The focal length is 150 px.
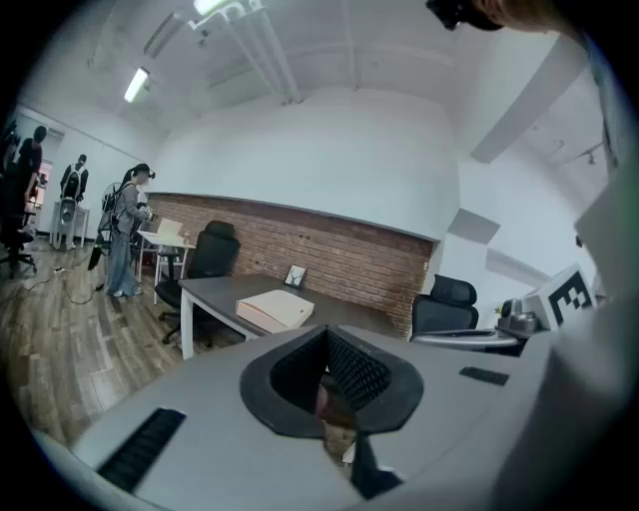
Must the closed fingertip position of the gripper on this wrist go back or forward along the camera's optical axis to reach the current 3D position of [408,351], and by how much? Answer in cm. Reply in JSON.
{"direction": "back", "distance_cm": 4.4}

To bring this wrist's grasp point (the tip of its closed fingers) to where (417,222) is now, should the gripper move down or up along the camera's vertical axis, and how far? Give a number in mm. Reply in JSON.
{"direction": "up", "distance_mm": 286}

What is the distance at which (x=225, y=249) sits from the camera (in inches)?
54.24

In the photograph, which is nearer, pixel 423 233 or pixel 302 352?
pixel 302 352

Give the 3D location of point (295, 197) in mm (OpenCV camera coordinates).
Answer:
(-232, -478, 1207)

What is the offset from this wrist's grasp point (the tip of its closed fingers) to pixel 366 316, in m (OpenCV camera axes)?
(0.281, 0.360, 0.808)

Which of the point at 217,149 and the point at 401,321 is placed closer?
the point at 401,321

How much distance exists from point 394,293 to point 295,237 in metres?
0.974

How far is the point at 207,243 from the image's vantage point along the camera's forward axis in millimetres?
1354

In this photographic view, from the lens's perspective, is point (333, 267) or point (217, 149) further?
point (217, 149)

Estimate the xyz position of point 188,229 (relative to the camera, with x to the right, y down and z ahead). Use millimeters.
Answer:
(-1898, -351, 1691)

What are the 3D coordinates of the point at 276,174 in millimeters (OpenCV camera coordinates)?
(-432, -742, 1266)

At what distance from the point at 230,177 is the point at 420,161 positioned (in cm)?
187.7

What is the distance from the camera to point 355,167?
110.2cm

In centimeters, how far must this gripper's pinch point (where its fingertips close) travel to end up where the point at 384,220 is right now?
107.2

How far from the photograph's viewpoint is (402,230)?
39.76 inches

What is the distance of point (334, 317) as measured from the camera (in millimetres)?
794

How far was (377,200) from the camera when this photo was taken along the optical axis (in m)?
1.053

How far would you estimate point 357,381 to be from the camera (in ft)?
0.222

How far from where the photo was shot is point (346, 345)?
0.266 feet

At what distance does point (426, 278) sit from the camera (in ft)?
3.428

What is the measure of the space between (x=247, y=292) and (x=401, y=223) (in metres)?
1.128

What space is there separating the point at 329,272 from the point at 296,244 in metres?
0.396

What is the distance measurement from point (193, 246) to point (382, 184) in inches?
86.98

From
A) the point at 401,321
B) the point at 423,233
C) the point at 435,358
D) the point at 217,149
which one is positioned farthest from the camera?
the point at 217,149

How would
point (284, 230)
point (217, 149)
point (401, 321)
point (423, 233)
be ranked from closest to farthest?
1. point (423, 233)
2. point (401, 321)
3. point (284, 230)
4. point (217, 149)

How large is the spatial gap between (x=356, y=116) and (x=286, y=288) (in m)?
1.711
